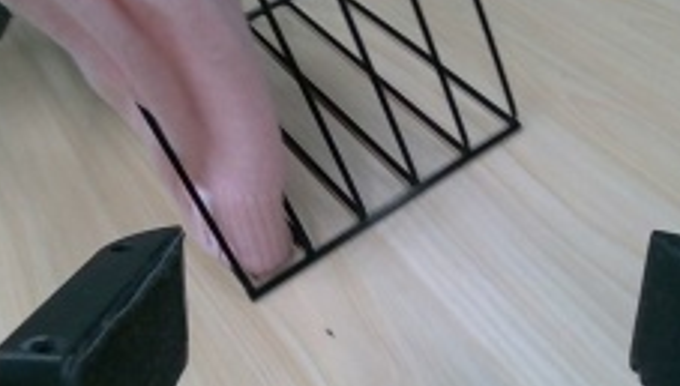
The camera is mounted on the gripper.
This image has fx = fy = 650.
the surface at (654, 31) distance to camera	36.6cm.
larger camera distance the surface at (456, 201) or the surface at (142, 315)	The surface at (456, 201).
the surface at (453, 246) distance to camera	29.6cm.
the surface at (669, 169) distance from viewpoint	30.5cm.
the surface at (121, 282) range from camera	8.0cm.
